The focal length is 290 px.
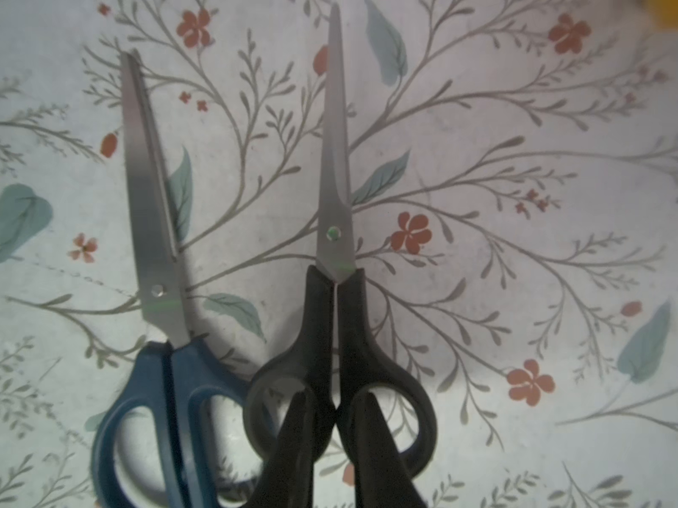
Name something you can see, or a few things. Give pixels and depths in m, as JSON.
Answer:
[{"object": "table", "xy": [546, 264], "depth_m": 0.115}]

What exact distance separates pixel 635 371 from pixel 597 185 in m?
0.074

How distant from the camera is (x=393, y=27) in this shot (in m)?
0.105

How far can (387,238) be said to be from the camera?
112 millimetres

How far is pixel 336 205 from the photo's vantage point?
4.24 inches

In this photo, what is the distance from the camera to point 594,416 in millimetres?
121

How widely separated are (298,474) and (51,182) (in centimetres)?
12.8

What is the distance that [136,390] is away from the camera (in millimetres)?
103

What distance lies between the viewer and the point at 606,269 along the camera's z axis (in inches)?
4.57

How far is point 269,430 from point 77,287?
0.090 m

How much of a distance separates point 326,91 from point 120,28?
7.8 cm

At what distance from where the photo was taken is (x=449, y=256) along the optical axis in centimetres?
11.3

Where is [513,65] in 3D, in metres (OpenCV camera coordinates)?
(0.066, -0.066, 0.108)

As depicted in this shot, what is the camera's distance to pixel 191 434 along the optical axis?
10.4 centimetres

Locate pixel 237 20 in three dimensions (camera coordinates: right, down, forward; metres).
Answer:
(-0.038, -0.080, 0.102)
